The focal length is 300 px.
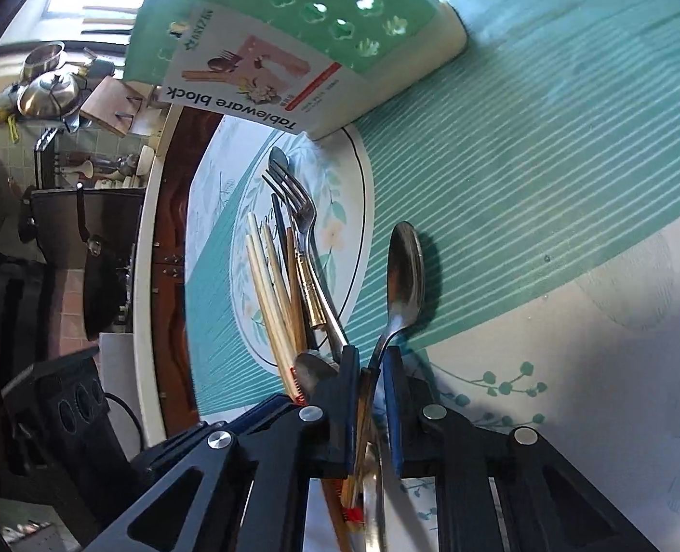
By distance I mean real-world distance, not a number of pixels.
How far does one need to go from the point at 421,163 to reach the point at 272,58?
0.08 metres

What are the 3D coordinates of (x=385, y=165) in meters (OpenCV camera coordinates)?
(0.016, -0.041, 0.102)

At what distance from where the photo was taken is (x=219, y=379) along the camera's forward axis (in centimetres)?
22.8

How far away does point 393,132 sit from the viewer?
0.329 ft

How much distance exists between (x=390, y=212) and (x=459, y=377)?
0.06 meters

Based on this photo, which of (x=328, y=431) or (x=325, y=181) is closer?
(x=328, y=431)

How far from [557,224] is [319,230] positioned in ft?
0.31

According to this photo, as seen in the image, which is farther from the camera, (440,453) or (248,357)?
(248,357)

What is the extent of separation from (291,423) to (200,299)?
0.25 m

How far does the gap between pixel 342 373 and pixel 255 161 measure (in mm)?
169

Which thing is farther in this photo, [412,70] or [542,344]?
[412,70]

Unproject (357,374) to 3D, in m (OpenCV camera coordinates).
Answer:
(0.005, 0.032, 0.091)

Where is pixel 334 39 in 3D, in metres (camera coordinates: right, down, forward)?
(-0.005, -0.094, 0.089)

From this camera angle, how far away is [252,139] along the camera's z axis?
210mm

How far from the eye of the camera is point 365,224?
0.353ft

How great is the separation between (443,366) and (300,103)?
129mm

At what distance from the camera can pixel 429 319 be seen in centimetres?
8.5

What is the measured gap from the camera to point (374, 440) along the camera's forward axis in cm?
9.7

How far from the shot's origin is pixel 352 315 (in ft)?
0.36

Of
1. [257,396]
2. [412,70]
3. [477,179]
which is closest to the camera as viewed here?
[477,179]

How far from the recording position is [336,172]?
0.406 ft

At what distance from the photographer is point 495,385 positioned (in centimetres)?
6.7

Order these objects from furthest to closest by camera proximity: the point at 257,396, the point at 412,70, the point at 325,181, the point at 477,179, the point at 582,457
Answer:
the point at 257,396 > the point at 325,181 > the point at 412,70 > the point at 477,179 > the point at 582,457
